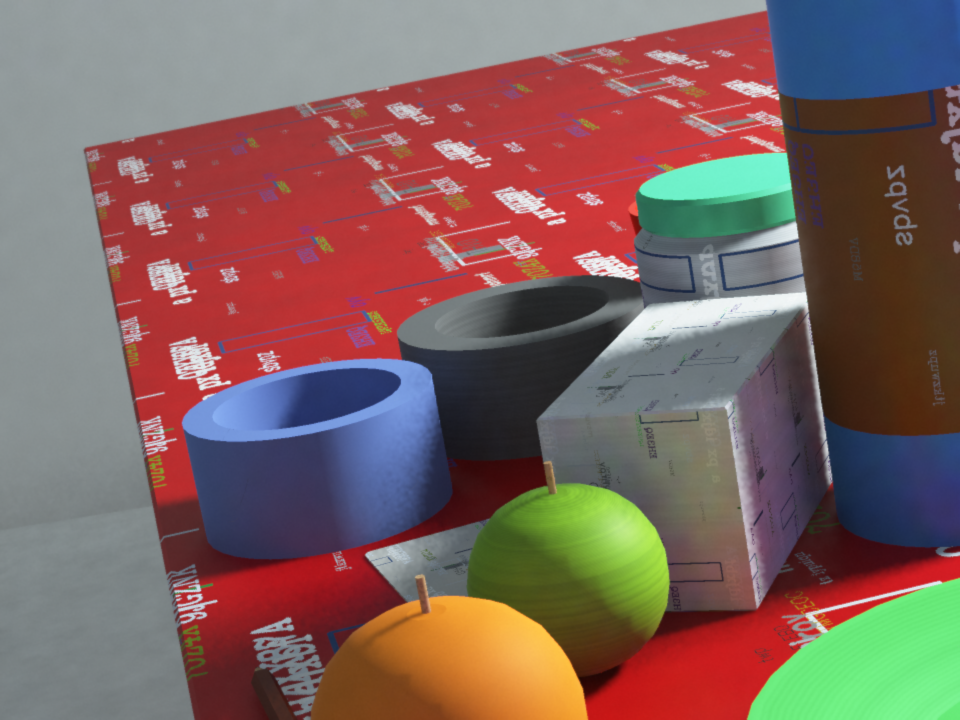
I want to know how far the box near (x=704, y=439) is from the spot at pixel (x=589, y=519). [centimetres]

approx. 5.7 cm

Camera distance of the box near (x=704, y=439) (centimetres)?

approx. 73.4 cm

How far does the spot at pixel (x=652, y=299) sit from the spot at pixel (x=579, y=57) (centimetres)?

approx. 113.9 cm

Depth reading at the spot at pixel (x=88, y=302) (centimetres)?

approx. 347.6 cm

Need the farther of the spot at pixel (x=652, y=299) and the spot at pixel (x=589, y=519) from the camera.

the spot at pixel (x=652, y=299)

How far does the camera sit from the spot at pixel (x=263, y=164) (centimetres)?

approx. 174.9 cm

